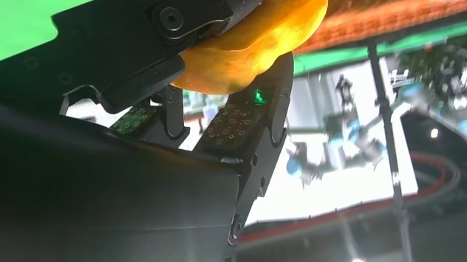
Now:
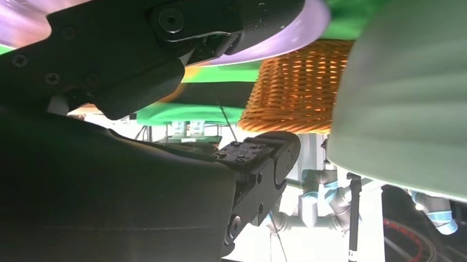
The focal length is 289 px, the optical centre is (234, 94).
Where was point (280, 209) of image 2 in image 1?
[308, 161]
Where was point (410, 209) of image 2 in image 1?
[426, 138]
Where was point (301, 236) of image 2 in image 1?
[334, 180]
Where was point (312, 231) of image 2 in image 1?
[343, 173]
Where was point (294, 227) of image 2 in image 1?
[325, 174]
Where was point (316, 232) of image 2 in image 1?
[347, 172]
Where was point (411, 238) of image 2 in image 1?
[433, 162]
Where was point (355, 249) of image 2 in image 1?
[397, 170]
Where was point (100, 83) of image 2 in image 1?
on the gripper
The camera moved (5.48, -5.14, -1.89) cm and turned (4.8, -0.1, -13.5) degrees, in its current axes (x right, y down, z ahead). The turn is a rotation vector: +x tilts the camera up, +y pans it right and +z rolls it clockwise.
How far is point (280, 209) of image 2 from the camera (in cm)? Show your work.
Match in image 1: (308, 161)
Lens distortion: small
Without the rotation = (308, 161) rotated by (-4.8, 0.1, 13.5) degrees = (289, 203)
Disparity in x = 289 − 280 = 9 px, too small to triangulate
Depth ≈ 177.4 cm
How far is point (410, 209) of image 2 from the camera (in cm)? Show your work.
Match in image 1: (426, 138)
Lens distortion: small
Without the rotation = (426, 138) rotated by (-4.8, 0.1, 13.5) degrees = (412, 208)
Disparity in x = 412 − 410 = 2 px, too small to triangulate
Depth ≈ 492.8 cm
